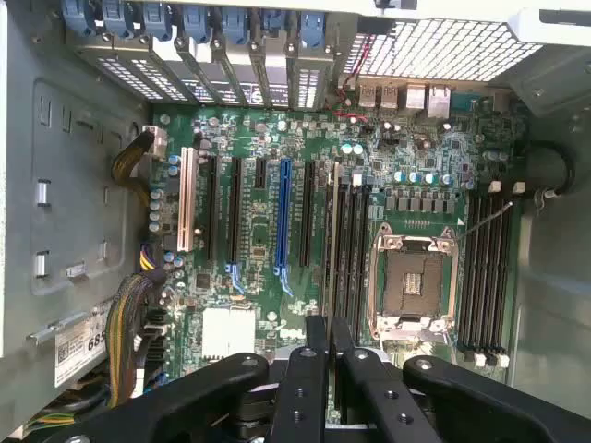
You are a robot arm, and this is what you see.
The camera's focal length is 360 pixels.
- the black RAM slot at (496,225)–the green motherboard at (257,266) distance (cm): 20.8
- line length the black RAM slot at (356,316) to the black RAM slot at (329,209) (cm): 9.5
